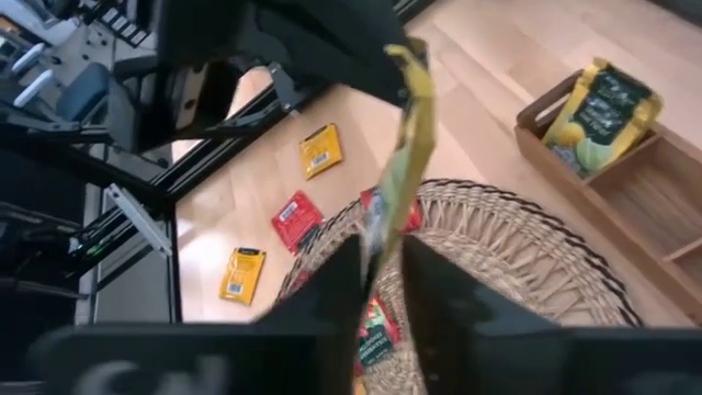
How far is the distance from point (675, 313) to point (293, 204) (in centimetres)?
41.4

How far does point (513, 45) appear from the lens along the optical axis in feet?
1.44

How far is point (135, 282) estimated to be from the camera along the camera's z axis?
6.578 feet

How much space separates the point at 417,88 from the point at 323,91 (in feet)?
1.70

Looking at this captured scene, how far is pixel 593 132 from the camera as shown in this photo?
30.1 centimetres

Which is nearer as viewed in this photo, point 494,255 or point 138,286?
point 494,255

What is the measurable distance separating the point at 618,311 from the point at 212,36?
338 mm

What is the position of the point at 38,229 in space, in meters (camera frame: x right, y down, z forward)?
(-0.572, 0.066, 0.652)

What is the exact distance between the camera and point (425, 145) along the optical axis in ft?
0.28

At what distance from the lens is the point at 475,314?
0.06 metres

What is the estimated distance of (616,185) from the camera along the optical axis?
0.31m

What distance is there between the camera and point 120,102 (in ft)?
0.48

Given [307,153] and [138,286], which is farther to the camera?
[138,286]

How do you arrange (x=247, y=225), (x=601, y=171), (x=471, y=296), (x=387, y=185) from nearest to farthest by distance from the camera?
(x=471, y=296) → (x=387, y=185) → (x=601, y=171) → (x=247, y=225)

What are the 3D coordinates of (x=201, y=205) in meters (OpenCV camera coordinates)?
(-0.259, 0.020, 0.625)

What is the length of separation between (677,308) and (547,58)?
0.922 feet

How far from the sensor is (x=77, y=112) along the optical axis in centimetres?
205.5
